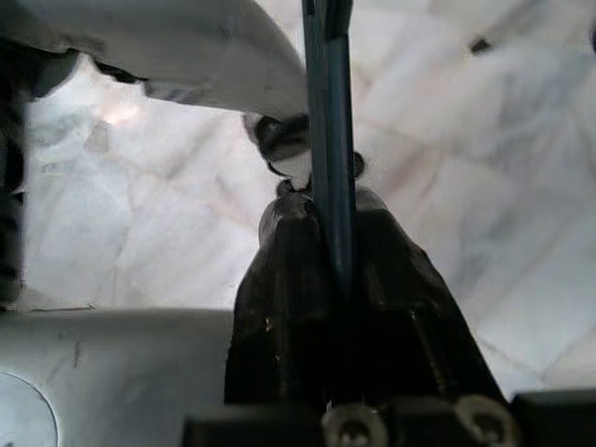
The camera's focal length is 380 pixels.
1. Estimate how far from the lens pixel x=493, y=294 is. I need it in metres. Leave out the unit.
0.650
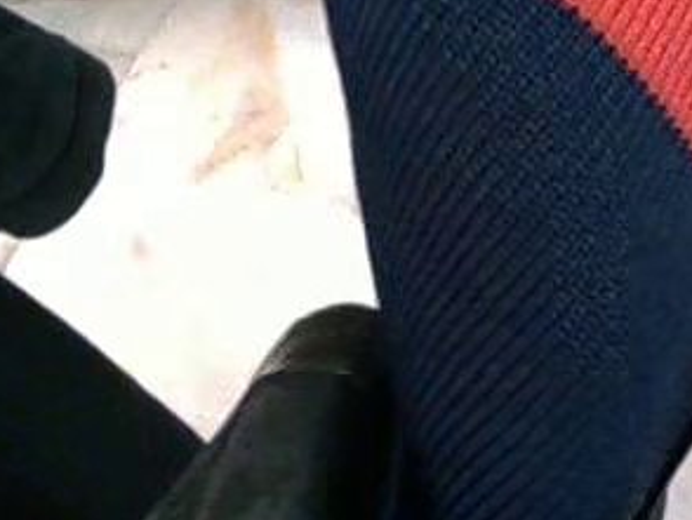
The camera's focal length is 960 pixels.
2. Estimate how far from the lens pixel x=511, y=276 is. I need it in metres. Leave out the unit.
0.063
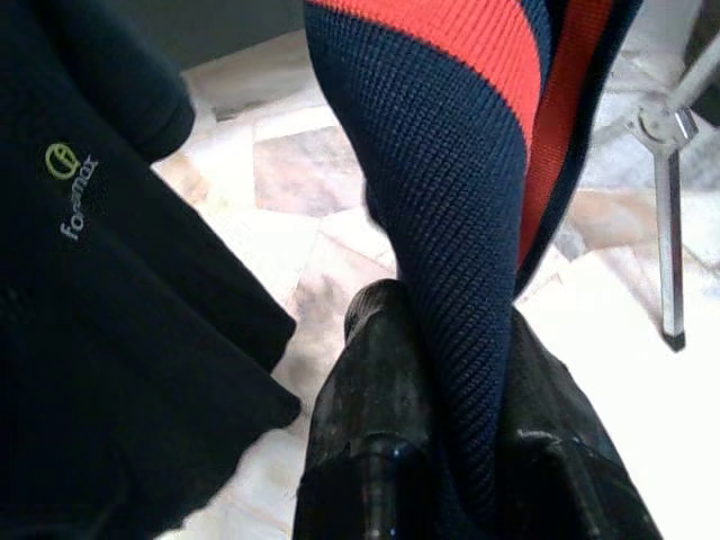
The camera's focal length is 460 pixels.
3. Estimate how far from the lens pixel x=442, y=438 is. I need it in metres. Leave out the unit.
0.060
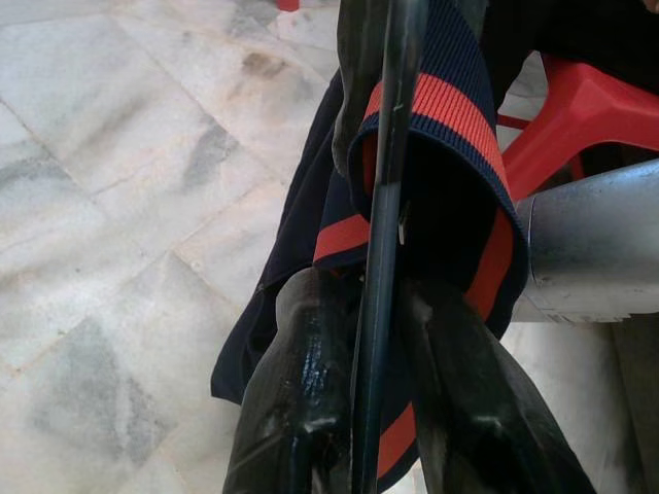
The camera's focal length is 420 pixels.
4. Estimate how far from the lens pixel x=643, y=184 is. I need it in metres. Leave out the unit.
0.245
